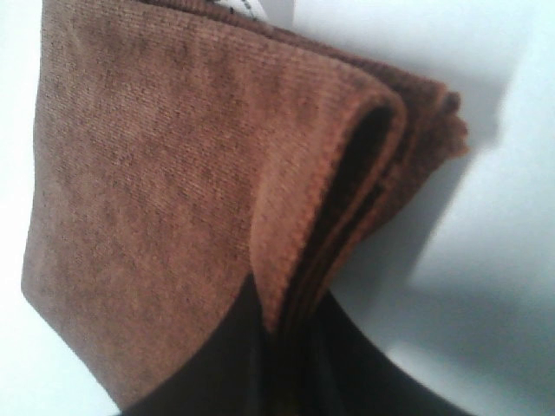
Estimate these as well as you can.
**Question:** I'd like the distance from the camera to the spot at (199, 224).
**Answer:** Close to 0.142 metres.

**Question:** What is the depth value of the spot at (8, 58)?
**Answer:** Close to 0.218 metres.

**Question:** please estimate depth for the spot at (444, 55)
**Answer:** About 0.108 metres.

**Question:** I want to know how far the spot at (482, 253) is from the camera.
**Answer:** Approximately 0.108 metres.

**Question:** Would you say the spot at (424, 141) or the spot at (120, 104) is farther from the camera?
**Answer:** It would be the spot at (120, 104).

